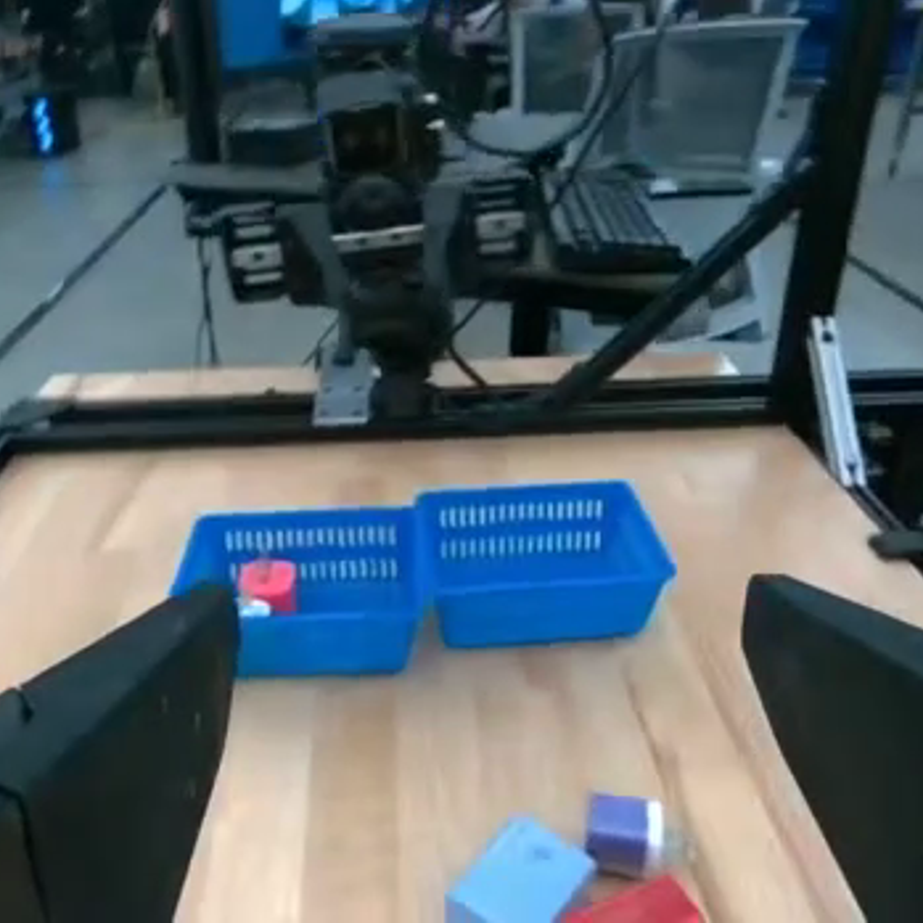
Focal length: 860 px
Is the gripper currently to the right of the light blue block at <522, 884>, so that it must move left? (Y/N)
N
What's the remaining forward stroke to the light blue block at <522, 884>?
The gripper's remaining advance to be level with the light blue block at <522, 884> is 0.190 metres.
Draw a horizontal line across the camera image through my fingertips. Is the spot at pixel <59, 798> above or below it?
The spot at pixel <59, 798> appears below the fingertips in the camera image.
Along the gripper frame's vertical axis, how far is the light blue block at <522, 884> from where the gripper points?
The up/down move of the end effector in its own frame that lines it up with the light blue block at <522, 884> is 0.248 metres down.
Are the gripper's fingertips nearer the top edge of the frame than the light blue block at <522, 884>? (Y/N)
Y.
